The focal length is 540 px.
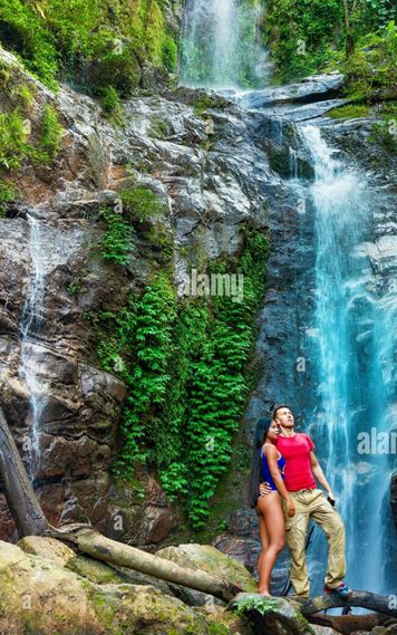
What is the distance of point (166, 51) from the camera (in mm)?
19486

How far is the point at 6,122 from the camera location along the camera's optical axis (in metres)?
9.79

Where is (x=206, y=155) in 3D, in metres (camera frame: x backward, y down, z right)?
(-13.45, -4.03, 0.21)

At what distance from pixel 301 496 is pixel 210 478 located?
3.95 m

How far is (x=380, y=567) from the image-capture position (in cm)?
849

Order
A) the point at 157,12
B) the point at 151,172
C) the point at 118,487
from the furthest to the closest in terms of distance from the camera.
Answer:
the point at 157,12 → the point at 151,172 → the point at 118,487

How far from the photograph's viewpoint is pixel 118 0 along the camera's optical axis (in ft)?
55.5

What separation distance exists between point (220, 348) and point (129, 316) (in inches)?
85.3

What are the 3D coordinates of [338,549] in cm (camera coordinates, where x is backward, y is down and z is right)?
(-561, 241, 145)

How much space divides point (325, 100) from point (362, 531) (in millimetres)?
14044

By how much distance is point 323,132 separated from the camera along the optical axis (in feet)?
51.5

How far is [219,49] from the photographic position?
72.9 ft

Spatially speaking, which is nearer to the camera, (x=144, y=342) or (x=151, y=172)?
(x=144, y=342)

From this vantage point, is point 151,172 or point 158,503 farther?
point 151,172

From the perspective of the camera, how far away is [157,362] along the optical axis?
9.44 metres

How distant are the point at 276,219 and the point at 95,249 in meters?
5.34

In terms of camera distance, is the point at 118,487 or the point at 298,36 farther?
the point at 298,36

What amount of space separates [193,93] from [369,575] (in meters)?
13.2

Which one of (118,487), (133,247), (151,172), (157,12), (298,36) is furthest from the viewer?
(298,36)

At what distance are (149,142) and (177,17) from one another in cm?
1055

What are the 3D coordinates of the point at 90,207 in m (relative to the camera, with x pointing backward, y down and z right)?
(-10.08, -2.05, -1.99)

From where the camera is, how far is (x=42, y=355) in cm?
820

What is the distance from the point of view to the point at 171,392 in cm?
973
